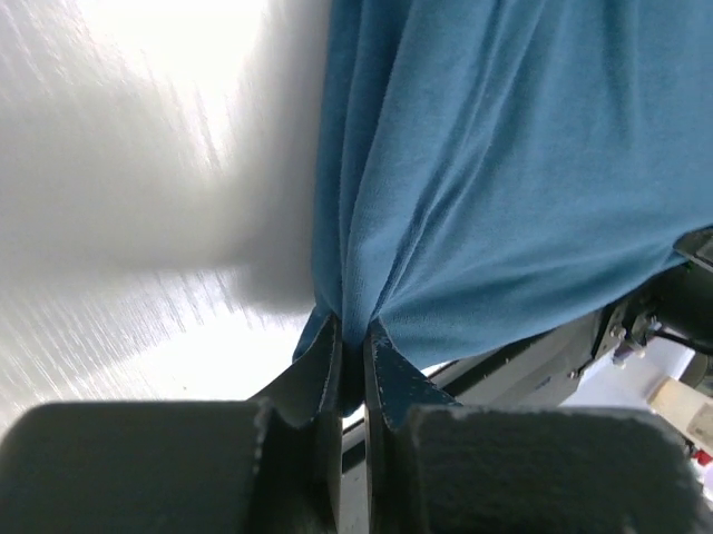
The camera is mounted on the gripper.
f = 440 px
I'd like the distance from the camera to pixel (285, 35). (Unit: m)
The depth is 0.115 metres.

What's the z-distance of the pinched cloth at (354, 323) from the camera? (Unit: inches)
5.1 inches from the camera.

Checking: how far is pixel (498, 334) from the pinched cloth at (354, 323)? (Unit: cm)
Roughly 9.2 centimetres.

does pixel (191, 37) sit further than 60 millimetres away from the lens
yep

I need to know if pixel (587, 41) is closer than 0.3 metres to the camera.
yep

